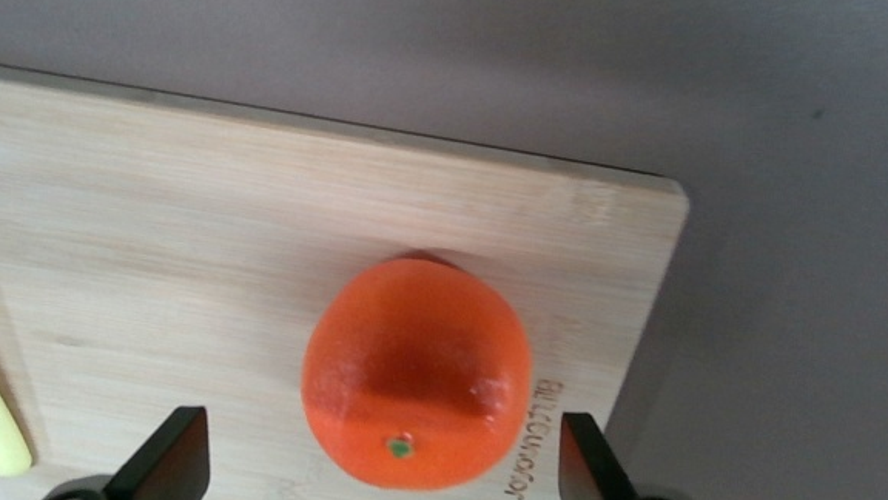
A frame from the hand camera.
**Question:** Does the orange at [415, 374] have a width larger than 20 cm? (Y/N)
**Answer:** N

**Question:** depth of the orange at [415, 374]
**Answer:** 17.4 cm

